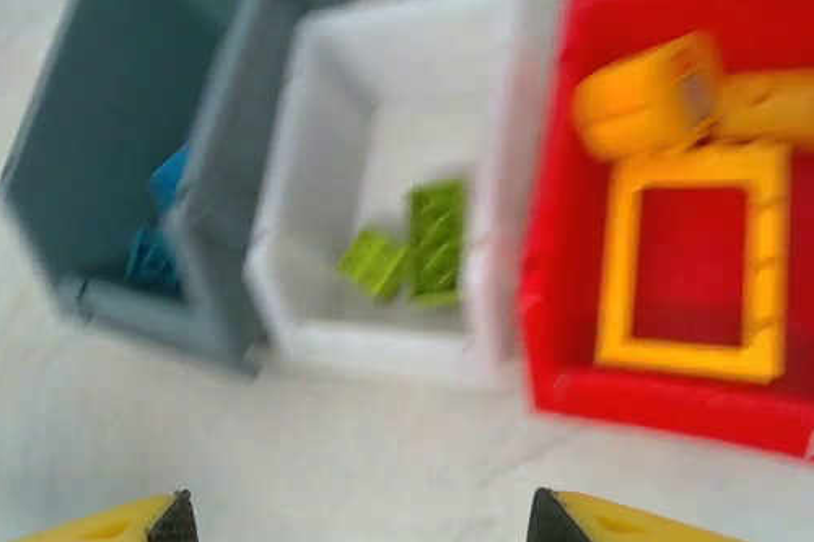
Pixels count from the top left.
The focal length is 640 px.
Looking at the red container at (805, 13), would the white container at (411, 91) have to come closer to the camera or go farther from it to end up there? closer
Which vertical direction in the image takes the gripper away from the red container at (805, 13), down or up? down
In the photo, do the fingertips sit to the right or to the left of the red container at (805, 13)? left
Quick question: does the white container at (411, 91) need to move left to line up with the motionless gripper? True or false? True.
